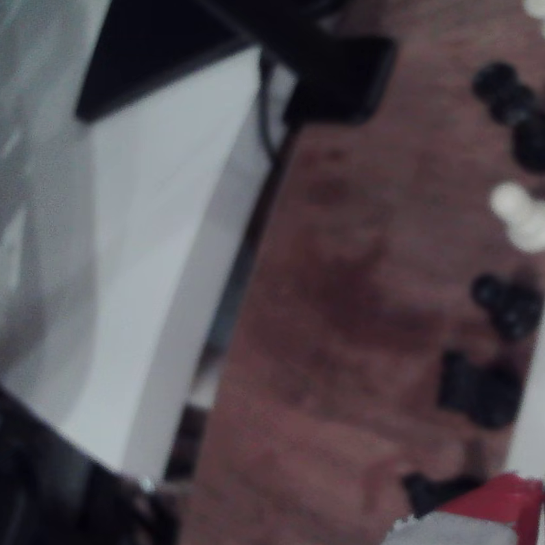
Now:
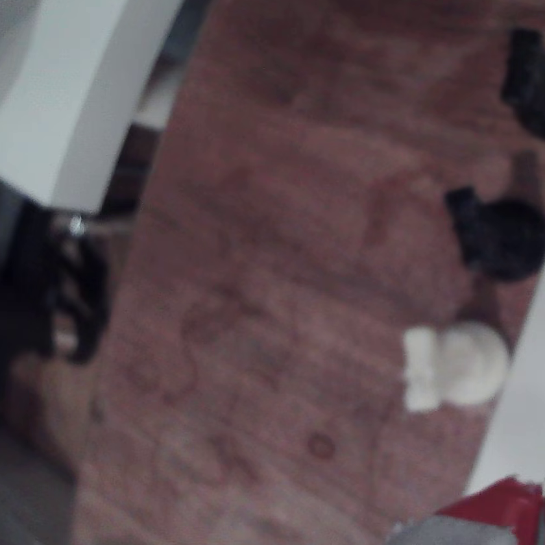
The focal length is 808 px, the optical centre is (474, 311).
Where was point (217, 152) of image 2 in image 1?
[250, 440]
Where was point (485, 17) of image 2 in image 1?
[440, 331]
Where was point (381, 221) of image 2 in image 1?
[373, 495]
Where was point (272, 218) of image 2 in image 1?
[293, 492]
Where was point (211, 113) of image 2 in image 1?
[243, 409]
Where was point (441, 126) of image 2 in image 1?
[412, 421]
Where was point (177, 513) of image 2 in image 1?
out of view
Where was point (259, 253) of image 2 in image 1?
[285, 519]
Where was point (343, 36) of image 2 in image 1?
[337, 350]
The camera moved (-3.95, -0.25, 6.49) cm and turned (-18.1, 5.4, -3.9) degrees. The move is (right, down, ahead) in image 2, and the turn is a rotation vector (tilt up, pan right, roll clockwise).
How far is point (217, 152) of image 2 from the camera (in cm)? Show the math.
In image 1: (250, 440)
Lens distortion: too large to triangulate
Depth by eye: about 24.2 cm
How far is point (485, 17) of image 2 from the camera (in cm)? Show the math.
In image 1: (440, 331)
Lens distortion: too large to triangulate
Depth by eye: about 21.1 cm
